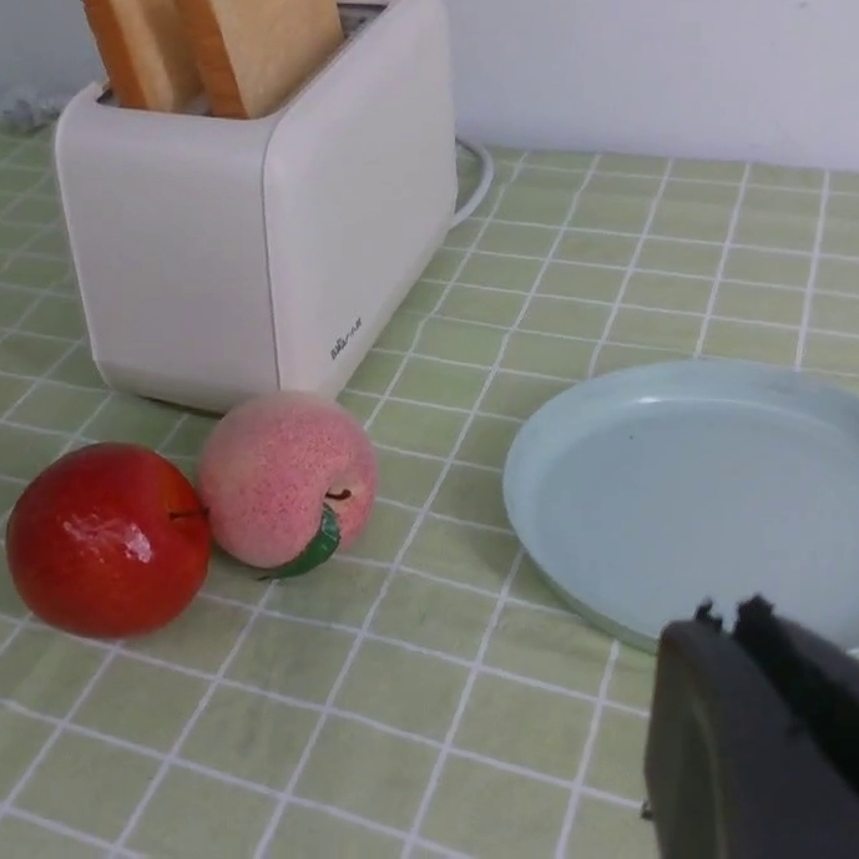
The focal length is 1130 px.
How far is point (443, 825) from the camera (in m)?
0.40
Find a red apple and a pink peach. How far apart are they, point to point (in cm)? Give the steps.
Red apple: pixel (109, 541), depth ~ 43.9 cm
Pink peach: pixel (286, 479), depth ~ 45.8 cm
Offset across the image ~ 7.3 cm
Depth offset = 45.8 - 43.9 = 1.9 cm
Distance = sqrt(offset across the image**2 + depth offset**2) = sqrt(7.3**2 + 1.9**2) = 7.5 cm
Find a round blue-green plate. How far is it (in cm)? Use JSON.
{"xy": [736, 498], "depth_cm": 50.5}
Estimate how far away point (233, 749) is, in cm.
43.3
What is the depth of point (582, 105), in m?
0.77
